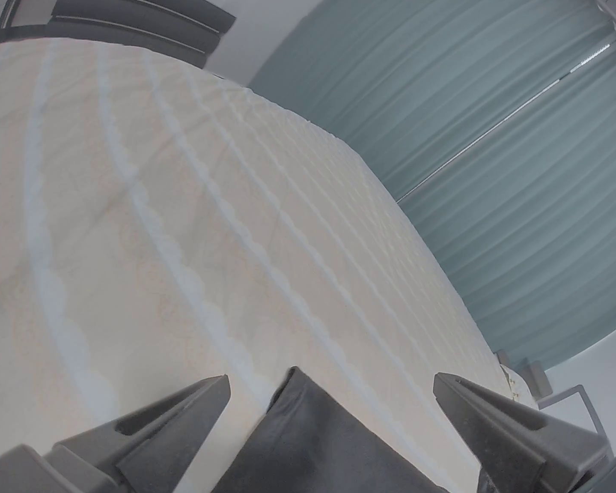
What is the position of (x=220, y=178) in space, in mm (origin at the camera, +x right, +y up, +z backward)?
(-95, 74, -234)

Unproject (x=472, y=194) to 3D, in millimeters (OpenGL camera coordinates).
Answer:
(971, 337, -1112)

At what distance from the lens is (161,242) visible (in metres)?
0.144

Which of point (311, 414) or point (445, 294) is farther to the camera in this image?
point (445, 294)

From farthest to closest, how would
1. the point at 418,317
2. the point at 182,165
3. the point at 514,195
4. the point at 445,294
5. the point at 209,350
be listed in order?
1. the point at 514,195
2. the point at 445,294
3. the point at 418,317
4. the point at 182,165
5. the point at 209,350

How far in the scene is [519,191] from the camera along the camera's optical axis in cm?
96.0

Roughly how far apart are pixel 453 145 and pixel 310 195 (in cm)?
125.1

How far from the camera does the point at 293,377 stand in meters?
0.144

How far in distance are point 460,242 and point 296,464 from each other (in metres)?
1.467

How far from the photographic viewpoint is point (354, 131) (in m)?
1.411

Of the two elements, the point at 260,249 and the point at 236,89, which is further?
the point at 236,89

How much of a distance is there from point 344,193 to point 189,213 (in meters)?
0.388

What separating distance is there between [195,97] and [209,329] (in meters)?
0.354

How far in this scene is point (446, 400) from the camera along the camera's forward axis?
0.068m

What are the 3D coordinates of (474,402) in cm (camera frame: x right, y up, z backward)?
(5.8, -5.4, -5.3)

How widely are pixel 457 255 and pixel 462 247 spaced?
0.195 ft

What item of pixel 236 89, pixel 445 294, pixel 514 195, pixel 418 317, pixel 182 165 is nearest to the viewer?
pixel 182 165

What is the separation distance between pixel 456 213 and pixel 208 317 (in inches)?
56.91

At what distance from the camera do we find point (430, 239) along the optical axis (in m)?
1.289

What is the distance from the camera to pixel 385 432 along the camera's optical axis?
0.535 ft

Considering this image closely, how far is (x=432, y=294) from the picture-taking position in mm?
561

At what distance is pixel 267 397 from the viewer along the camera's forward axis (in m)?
0.127

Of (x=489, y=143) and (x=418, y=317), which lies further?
(x=489, y=143)
